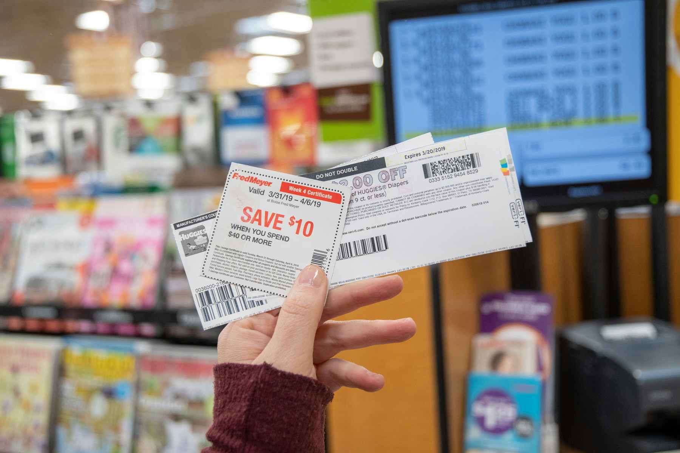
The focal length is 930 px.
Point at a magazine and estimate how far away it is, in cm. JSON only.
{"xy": [177, 211], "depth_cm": 210.2}
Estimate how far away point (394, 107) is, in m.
1.786
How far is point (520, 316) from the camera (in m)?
1.837
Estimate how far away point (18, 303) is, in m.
2.174
